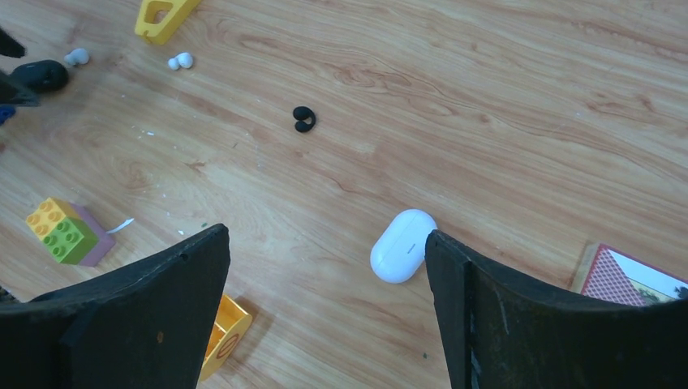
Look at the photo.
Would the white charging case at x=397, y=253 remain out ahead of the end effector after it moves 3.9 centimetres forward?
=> Yep
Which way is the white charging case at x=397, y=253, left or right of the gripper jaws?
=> right
